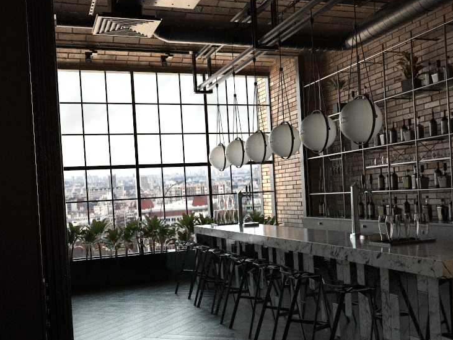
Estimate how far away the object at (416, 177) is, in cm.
657.9
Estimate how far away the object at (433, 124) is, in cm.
624.5
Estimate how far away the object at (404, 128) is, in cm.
675.2
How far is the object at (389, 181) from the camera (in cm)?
713.9
